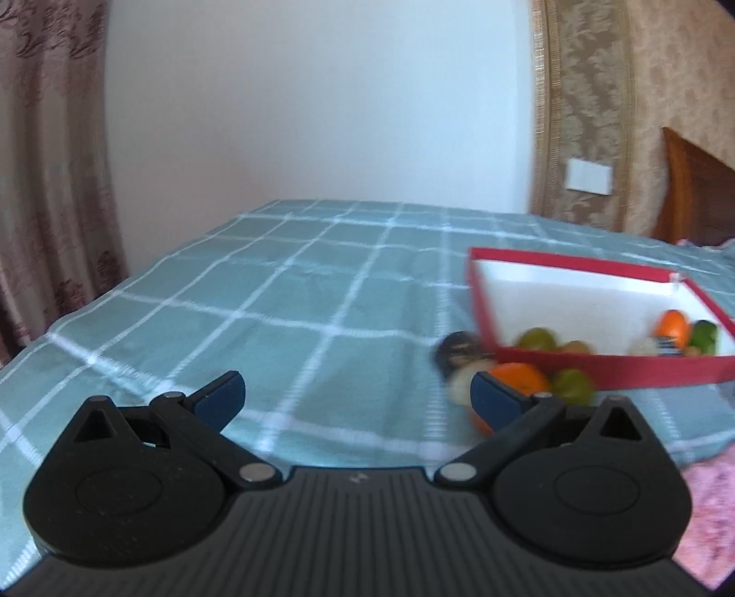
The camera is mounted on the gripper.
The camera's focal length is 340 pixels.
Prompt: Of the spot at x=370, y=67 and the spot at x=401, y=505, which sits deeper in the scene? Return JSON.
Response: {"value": "spot at x=370, y=67"}

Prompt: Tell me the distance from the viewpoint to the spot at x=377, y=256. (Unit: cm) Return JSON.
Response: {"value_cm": 40.3}

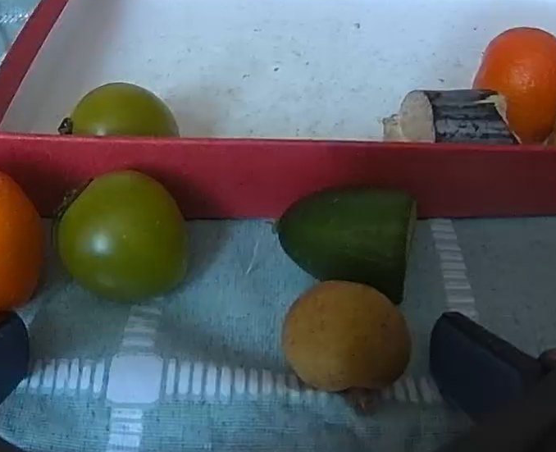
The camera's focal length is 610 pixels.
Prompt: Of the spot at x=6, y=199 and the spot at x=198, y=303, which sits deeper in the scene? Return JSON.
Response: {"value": "spot at x=198, y=303"}

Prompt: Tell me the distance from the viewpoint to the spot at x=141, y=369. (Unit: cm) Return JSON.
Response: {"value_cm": 14.2}

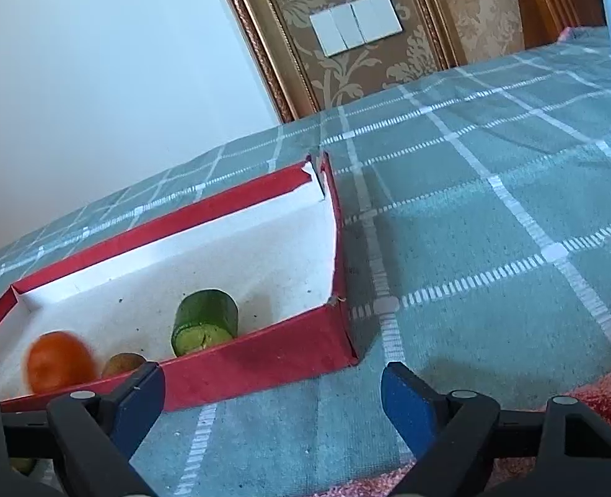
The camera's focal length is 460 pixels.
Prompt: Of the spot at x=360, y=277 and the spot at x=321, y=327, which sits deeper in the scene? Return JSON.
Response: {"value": "spot at x=360, y=277"}

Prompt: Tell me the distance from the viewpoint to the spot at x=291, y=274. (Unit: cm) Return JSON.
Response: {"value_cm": 26.8}

